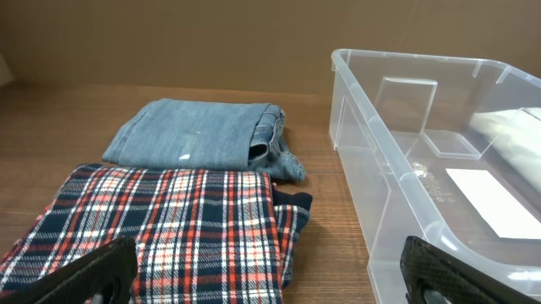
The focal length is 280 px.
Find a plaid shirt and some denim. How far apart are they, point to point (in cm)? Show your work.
Plaid shirt: at (198, 215), depth ~ 25.4 cm
Denim: at (216, 136), depth ~ 36.3 cm
Difference in the image plane ~ 8.0 cm
Depth difference = 36.3 - 25.4 = 10.9 cm
Total distance = sqrt(difference in the image plane**2 + depth difference**2) = sqrt(8.0**2 + 10.9**2) = 13.5 cm
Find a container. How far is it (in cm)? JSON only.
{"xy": [431, 112], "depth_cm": 47.7}
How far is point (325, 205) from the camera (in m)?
0.34
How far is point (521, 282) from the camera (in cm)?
12.3
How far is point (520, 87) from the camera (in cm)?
38.8
